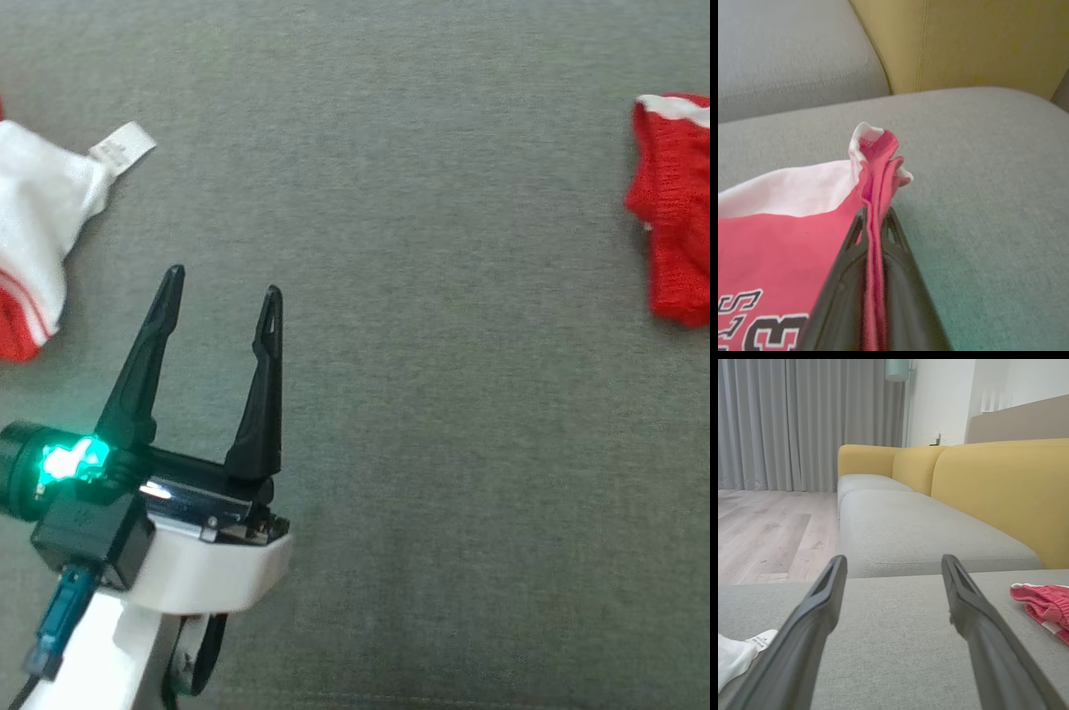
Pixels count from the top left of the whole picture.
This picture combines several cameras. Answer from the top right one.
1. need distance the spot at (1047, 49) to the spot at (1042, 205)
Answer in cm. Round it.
33 cm
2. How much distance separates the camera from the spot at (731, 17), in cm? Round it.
50 cm
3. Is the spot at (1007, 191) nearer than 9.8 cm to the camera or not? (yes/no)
no
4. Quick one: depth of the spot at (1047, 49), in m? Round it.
0.40 m
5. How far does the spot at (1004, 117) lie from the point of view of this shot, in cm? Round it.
27 cm
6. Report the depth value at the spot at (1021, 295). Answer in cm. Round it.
14 cm
